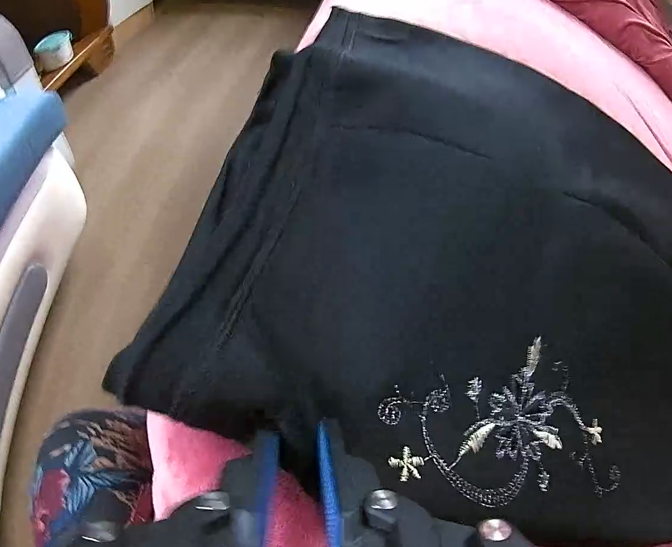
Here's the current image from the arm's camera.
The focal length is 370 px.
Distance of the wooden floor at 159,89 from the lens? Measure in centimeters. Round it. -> 84
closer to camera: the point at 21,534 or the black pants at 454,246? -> black pants at 454,246
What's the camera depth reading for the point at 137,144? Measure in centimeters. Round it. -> 74
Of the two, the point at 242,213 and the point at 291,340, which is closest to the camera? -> point at 291,340
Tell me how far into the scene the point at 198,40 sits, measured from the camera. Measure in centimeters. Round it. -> 99
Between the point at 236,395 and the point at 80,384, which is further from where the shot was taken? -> point at 80,384
